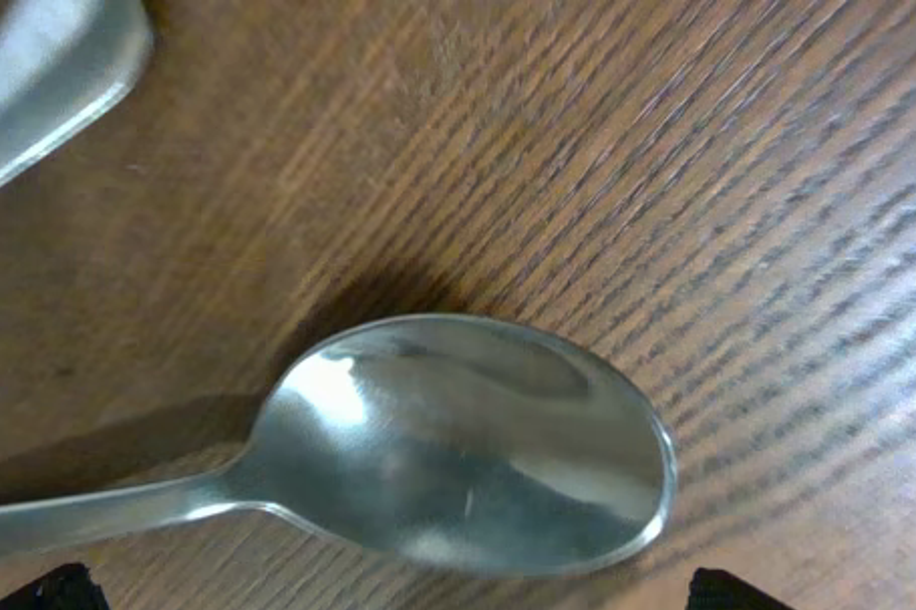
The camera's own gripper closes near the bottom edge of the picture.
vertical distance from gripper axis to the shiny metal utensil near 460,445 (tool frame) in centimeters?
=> 1.6 centimeters up
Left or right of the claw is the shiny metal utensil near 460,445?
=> right
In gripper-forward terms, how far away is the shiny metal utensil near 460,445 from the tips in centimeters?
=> 1.6 centimeters
